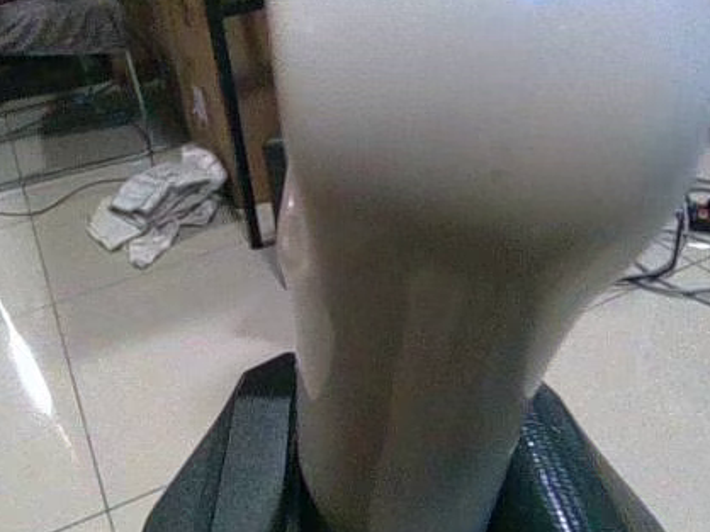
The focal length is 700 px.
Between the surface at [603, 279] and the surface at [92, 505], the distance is 917mm.
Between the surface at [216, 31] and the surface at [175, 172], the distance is 334mm.
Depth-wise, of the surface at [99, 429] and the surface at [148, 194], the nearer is the surface at [99, 429].
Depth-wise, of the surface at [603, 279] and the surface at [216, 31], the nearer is the surface at [603, 279].
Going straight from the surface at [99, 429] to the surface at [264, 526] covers 981mm.
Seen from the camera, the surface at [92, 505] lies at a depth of 851mm.
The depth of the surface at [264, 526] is 59mm.
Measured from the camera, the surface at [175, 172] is 1339mm away.
